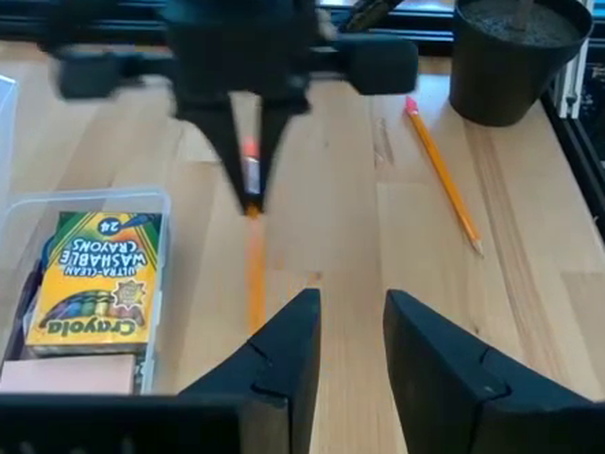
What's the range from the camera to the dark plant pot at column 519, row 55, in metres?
It's roughly 0.366 m from the lens.
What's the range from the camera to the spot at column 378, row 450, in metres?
It's roughly 0.262 m from the lens.
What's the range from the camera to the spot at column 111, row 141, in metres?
It's roughly 0.429 m from the lens.
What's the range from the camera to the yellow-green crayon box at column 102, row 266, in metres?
It's roughly 0.292 m from the lens.
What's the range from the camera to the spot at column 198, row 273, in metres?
It's roughly 0.338 m from the lens.
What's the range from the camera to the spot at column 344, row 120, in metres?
It's roughly 0.449 m from the lens.
